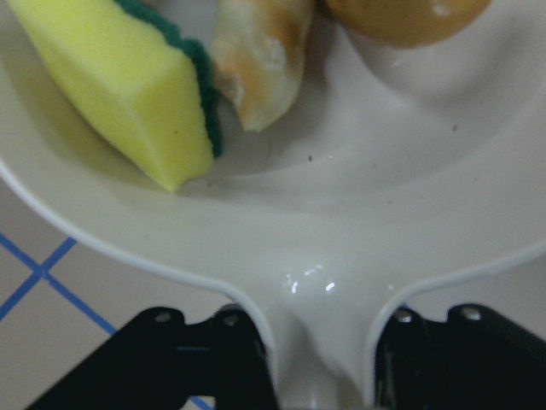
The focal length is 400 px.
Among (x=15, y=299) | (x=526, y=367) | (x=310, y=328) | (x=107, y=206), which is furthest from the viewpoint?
(x=15, y=299)

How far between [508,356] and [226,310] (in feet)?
0.23

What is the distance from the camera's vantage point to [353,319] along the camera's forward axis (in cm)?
11.4

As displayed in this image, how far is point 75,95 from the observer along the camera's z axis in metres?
0.14

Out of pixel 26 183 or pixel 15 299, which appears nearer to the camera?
pixel 26 183

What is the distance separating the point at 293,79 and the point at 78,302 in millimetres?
327

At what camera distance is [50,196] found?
0.13 metres

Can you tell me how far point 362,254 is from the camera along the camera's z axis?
136 mm

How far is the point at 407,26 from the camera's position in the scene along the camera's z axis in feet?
0.49

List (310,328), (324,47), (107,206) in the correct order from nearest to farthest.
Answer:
(310,328), (107,206), (324,47)

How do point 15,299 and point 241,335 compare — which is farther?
point 15,299

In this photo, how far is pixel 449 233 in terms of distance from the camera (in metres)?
0.14

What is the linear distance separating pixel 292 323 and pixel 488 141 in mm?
106

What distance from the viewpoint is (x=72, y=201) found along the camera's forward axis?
0.13 m

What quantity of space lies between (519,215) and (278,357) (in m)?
0.09

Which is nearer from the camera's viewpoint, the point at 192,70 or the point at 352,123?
the point at 192,70

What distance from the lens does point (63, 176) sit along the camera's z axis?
137 millimetres

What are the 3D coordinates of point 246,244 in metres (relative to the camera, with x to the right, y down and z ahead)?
(-0.012, 0.015, 0.142)

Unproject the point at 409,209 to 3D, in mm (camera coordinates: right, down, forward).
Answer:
(49, 2, 152)

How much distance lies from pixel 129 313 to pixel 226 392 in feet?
1.06

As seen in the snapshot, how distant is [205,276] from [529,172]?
0.396 feet

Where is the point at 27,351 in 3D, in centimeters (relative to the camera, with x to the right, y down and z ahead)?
(-23.9, 14.0, 37.6)

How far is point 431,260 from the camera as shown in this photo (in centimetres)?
13.0
